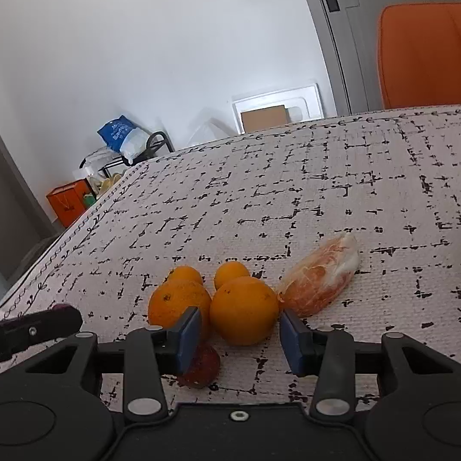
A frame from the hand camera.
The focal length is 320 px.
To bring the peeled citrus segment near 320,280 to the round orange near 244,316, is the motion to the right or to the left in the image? left
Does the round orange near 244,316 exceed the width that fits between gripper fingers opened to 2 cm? yes
